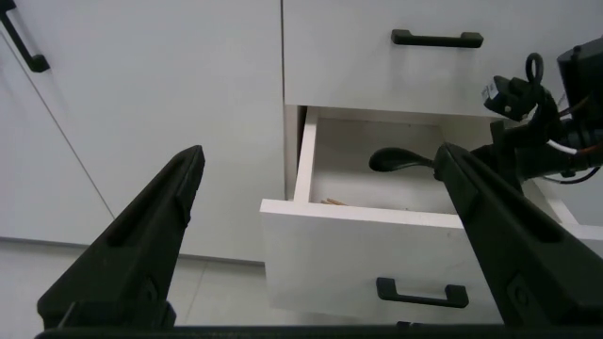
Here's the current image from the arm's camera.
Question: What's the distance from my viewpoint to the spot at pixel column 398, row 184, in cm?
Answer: About 56.8 centimeters.

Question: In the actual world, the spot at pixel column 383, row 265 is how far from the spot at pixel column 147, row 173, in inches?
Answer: About 16.9 inches.

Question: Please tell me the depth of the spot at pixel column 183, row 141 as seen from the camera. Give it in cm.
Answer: About 49.2 centimeters.

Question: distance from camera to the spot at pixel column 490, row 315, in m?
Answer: About 0.371 meters.

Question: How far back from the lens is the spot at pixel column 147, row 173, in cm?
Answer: About 54.2 centimeters.

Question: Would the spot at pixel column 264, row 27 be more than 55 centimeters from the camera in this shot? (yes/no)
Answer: No.

